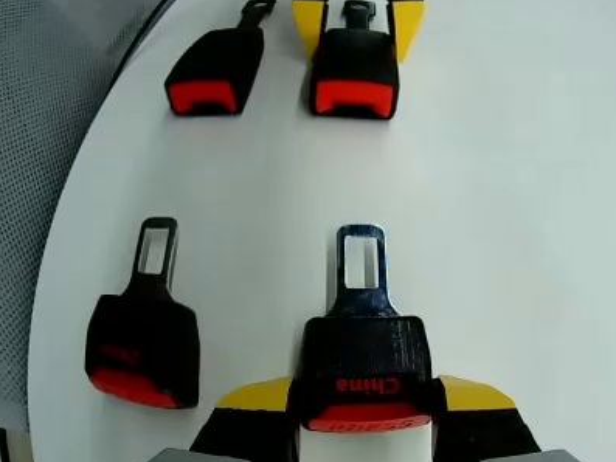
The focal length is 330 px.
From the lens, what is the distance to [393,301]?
0.495ft

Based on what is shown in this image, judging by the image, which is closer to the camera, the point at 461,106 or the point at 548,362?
the point at 548,362

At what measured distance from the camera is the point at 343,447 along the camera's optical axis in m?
0.123

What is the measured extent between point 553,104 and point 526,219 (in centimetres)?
14.1

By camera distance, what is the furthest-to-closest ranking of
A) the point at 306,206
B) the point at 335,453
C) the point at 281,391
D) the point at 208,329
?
the point at 306,206, the point at 208,329, the point at 335,453, the point at 281,391

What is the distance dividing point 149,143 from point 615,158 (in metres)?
0.375

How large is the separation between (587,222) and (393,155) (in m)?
0.146

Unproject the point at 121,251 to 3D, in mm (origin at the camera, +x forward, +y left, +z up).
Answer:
(166, 107, -11)

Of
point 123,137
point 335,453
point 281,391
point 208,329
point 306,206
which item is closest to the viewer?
point 281,391

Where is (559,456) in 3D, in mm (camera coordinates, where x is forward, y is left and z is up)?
(44, -55, -51)

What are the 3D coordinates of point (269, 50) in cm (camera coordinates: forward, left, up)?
(23.4, 3.5, 14.4)

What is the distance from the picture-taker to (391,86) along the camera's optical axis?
169 mm

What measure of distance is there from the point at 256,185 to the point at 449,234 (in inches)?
4.26

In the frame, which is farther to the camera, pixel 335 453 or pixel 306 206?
pixel 306 206

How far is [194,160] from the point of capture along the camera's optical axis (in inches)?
7.46

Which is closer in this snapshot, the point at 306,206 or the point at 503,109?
the point at 306,206

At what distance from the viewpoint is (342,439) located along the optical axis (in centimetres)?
12.4

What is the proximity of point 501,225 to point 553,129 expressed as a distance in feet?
0.394

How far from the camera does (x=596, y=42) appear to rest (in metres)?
0.271

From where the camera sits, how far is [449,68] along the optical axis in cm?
22.5

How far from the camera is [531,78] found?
22.7 centimetres

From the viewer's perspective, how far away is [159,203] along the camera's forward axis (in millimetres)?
178

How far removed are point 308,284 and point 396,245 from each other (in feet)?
0.161
